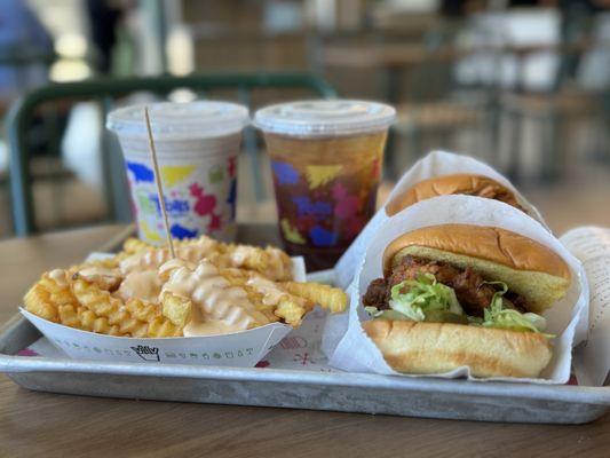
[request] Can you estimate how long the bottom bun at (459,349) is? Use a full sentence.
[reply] The object referred to as the bottom bun at (459,349) is roughly 3.9in long.
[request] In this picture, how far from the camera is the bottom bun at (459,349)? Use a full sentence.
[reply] The distance from the camera to the bottom bun at (459,349) is 20.9in.
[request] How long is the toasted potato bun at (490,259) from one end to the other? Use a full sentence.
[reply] The longest side of the toasted potato bun at (490,259) is approximately 4.1in.
